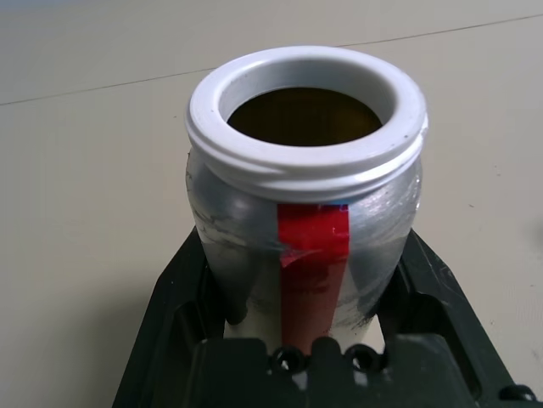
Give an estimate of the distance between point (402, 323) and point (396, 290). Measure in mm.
8 millimetres.

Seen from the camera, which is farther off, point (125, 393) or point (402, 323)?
Point (402, 323).

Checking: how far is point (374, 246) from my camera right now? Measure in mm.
66 millimetres.

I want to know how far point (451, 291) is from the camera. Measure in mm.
76 millimetres.

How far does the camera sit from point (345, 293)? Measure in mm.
73 millimetres.

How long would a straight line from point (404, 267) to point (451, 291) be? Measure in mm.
12 millimetres.

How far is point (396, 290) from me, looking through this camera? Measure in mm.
83 millimetres.

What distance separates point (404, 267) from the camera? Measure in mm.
83 millimetres.

